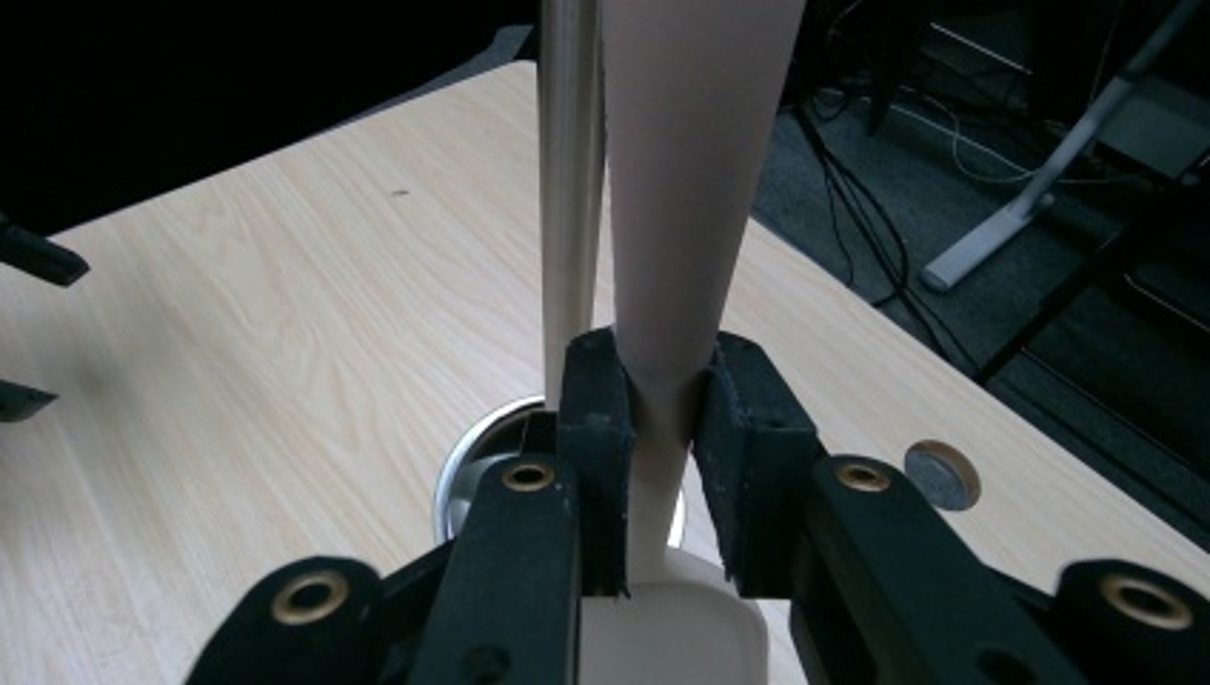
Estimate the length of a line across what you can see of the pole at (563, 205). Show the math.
Real span ≈ 1.7 cm
Edge pixels: (540, 205), (600, 205)
Span in the image = 600 - 540 = 60 px
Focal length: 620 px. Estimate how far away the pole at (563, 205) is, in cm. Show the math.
Depth = focal length × real span / span in the image = 620 × 1.7 / 60 = 17.6 cm
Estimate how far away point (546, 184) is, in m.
0.174
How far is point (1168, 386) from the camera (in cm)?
124.8
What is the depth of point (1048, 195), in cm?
144.0
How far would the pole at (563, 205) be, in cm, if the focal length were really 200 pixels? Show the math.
Depth = focal length × real span / span in the image = 200 × 1.7 / 60 = 5.7 cm
